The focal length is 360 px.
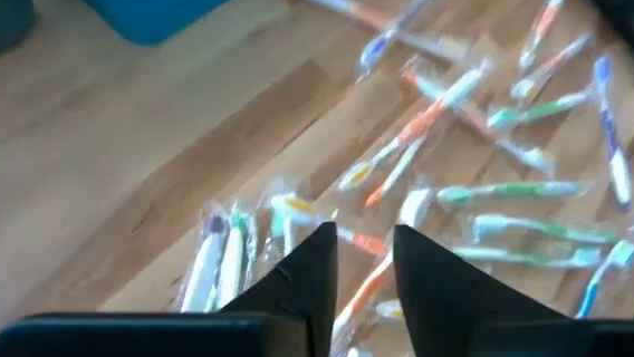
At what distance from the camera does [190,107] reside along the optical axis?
10.13 inches

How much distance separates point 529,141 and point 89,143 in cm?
38.2

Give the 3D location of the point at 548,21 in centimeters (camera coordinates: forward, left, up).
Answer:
(40.7, -27.0, 18.2)

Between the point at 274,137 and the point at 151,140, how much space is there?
83 millimetres

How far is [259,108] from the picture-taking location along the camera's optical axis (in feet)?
0.899

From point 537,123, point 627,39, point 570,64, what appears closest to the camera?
point 537,123

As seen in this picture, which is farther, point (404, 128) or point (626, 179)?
point (626, 179)

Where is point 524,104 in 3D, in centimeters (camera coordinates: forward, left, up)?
(36.8, -21.6, 7.7)

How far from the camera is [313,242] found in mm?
89

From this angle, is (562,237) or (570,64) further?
(570,64)

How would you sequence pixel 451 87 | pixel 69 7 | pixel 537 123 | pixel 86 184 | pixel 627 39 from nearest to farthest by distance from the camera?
pixel 86 184
pixel 69 7
pixel 451 87
pixel 537 123
pixel 627 39

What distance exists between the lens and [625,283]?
14.00 inches

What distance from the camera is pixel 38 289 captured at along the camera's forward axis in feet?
0.671

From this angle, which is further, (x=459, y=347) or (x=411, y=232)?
(x=411, y=232)

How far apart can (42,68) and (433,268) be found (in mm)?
267

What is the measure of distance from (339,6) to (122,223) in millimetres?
244

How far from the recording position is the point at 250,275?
23.9 centimetres

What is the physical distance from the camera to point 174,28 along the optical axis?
0.845ft

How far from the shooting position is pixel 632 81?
0.448m

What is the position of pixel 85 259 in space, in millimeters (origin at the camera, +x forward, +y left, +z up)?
(215, 136, -48)

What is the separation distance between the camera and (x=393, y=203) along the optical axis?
0.291 metres

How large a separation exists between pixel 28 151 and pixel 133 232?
7.7 cm

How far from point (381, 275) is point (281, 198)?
0.098 metres
